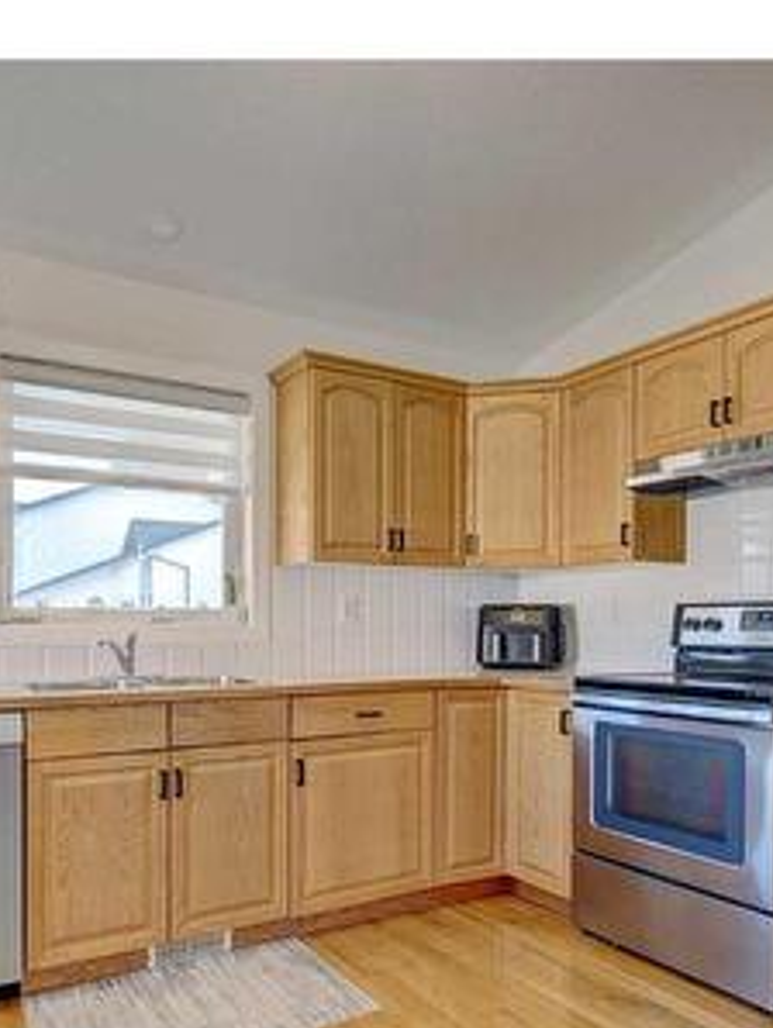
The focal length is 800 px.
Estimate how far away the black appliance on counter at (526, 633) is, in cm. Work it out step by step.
Endpoints: (475, 636), (566, 636)
Actual span ≈ 40.1 cm
Span in the image = 566 - 475 = 91 px
Depth = focal length × actual span / span in the image = 800 × 40.1 / 91 = 352.5 cm
